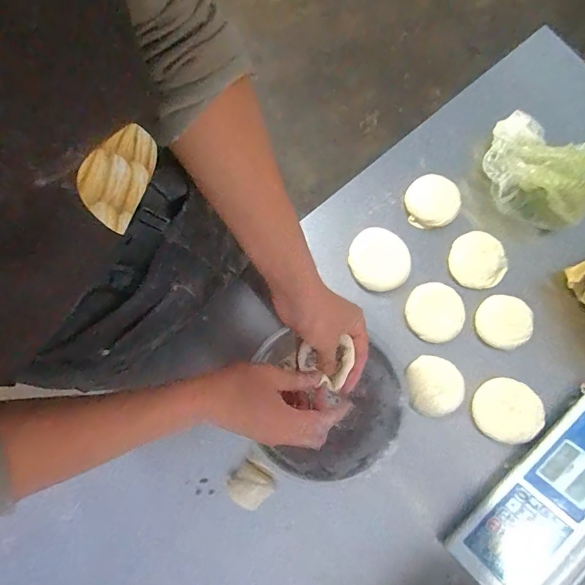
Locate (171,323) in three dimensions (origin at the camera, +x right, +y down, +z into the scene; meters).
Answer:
(-0.142, 0.037, 0.515)

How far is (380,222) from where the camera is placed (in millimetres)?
692

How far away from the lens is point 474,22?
1.734 metres

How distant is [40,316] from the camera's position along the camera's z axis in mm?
293

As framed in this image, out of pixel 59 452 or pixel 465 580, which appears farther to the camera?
pixel 465 580

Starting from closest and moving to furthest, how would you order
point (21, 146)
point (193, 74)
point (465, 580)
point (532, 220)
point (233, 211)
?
point (21, 146) < point (193, 74) < point (233, 211) < point (465, 580) < point (532, 220)

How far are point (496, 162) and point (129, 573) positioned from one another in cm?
77.1

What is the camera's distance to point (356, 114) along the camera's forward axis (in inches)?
64.48

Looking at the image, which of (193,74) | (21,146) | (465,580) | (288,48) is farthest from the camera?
(288,48)

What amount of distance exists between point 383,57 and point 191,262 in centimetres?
157.5

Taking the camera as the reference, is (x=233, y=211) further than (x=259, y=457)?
No

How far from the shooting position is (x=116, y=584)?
1.948 feet

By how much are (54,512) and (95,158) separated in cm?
53.5

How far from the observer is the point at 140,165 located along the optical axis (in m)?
0.331

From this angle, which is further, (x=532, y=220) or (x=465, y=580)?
(x=532, y=220)

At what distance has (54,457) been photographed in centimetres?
36.8

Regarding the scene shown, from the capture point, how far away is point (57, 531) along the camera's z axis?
601 mm

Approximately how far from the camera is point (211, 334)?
0.701m

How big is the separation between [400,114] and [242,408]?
1491 mm

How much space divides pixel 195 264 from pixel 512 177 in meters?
0.463

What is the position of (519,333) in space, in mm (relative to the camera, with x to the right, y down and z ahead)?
(320, 58, 620)

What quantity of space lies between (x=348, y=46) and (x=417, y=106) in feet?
1.163

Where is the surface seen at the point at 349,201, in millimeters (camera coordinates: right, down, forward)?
(90, -143, 694)
